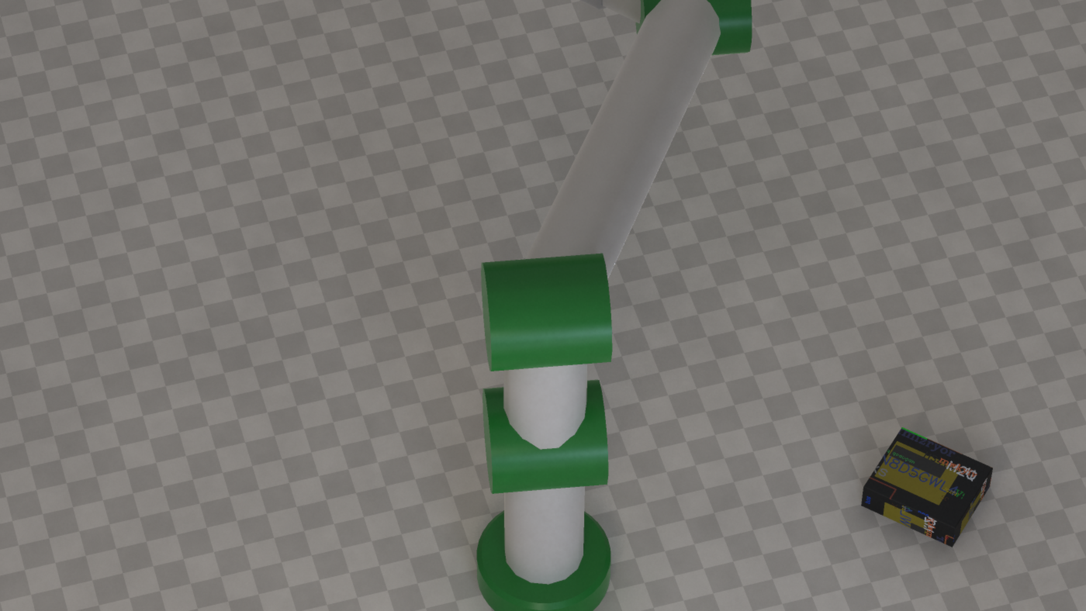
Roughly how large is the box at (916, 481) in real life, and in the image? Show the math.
Real size: about 8.9 cm
Endpoints: (878, 464), (975, 508)
Size in the image = sqrt((975 - 878)^2 + (508 - 464)^2) = 107 px
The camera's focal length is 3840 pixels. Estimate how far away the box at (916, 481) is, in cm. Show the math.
Distance = focal length * real size / size in the image = 3840 * 8.9 / 107 = 319.4 cm
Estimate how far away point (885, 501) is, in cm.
318.4
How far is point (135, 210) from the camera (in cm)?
340.3
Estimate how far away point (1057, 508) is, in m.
3.207
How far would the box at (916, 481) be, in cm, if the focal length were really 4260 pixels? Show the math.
Distance = focal length * real size / size in the image = 4260 * 8.9 / 107 = 354.3 cm
